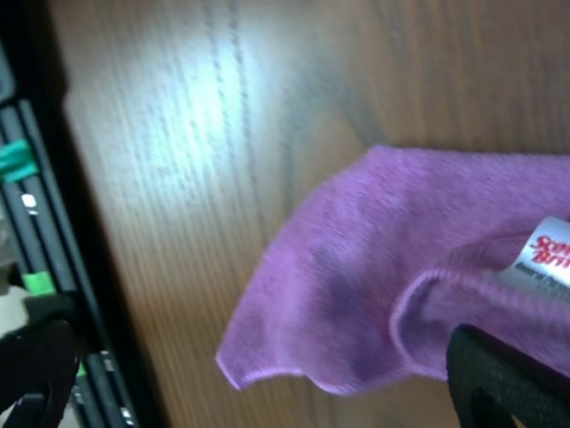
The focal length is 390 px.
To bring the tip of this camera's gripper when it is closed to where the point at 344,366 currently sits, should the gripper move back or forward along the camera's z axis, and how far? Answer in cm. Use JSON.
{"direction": "forward", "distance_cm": 9.5}

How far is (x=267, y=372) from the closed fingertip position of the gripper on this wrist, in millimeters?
141

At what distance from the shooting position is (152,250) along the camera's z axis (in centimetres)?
24.3

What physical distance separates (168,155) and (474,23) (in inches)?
6.55

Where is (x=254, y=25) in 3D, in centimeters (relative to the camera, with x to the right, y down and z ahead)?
(-1.6, -9.5, 19.4)

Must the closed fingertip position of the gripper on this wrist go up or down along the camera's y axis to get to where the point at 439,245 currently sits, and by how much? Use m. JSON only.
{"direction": "up", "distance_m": 0.019}

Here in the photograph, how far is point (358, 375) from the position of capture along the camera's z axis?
0.625ft

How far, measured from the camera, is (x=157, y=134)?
223 mm

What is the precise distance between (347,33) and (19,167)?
20.6 cm

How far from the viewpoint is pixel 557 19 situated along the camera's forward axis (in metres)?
0.161

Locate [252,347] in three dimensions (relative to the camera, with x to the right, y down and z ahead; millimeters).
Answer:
(-19, 77, 222)

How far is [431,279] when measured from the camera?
181 mm

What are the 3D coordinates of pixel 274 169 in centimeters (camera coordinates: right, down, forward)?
(-0.6, -2.4, 20.8)

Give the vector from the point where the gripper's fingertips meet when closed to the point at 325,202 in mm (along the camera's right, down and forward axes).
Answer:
(28, -40, 105)

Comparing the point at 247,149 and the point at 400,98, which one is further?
the point at 247,149

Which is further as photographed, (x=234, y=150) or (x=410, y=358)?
(x=234, y=150)

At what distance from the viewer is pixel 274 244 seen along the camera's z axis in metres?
0.215

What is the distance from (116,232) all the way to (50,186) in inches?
1.97

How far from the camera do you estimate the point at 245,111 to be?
205 millimetres

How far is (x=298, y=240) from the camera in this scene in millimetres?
205

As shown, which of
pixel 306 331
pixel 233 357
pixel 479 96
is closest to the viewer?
pixel 479 96

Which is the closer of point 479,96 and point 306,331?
point 479,96

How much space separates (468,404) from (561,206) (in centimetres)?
12.2

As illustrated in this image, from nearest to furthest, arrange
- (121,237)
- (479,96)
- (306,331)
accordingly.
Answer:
(479,96) → (306,331) → (121,237)

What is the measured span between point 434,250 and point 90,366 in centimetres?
23.1

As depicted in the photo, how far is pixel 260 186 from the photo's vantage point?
0.212 m

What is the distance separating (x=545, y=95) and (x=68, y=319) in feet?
0.943
